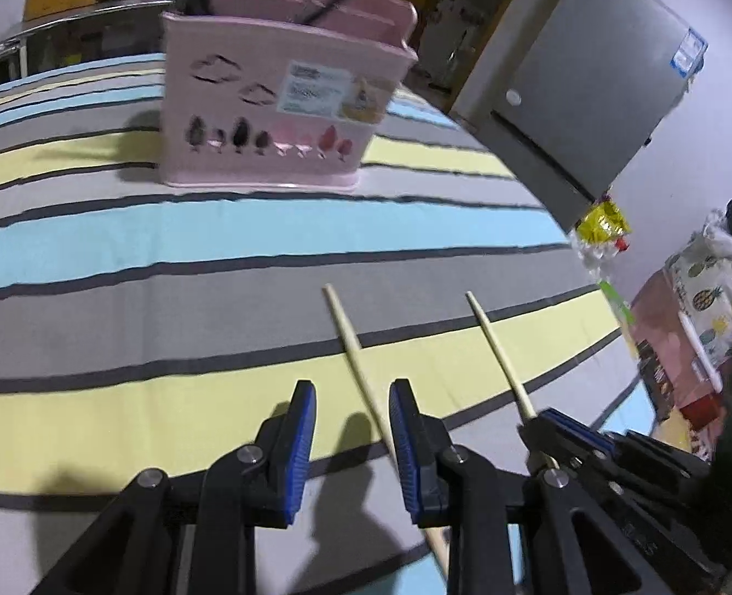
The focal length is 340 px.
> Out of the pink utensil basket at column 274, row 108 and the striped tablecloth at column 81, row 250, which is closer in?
striped tablecloth
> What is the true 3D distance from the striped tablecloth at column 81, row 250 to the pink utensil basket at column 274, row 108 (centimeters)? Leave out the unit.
13
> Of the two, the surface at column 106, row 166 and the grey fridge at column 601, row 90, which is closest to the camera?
surface at column 106, row 166
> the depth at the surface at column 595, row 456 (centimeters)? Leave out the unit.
12
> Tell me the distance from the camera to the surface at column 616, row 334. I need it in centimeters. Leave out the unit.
26
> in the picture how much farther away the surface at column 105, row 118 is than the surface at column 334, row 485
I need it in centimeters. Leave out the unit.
7
